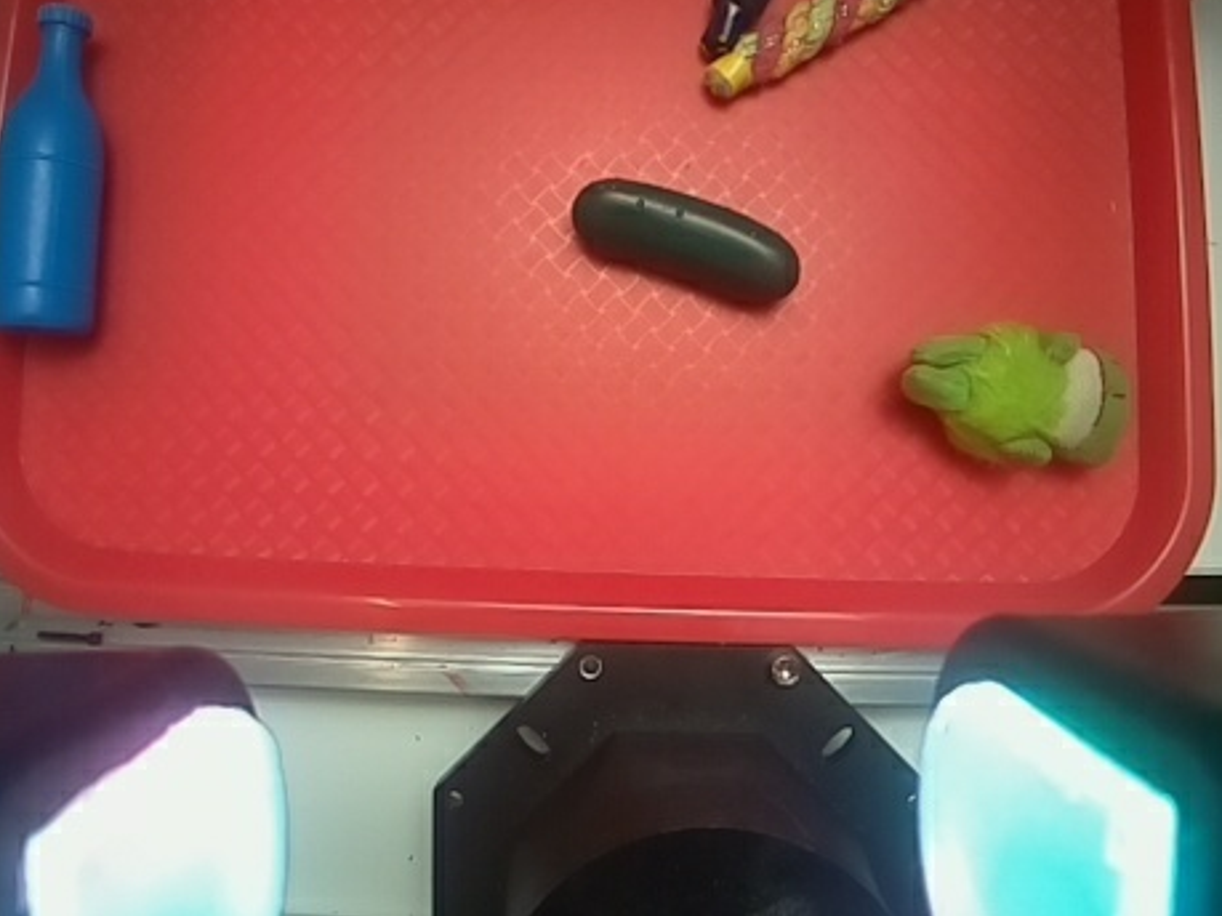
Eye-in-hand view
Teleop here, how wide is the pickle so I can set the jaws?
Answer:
Approximately 29mm.
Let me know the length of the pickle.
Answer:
Approximately 76mm.
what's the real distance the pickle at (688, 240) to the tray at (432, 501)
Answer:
Approximately 121mm.
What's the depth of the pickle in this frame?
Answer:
Approximately 281mm.
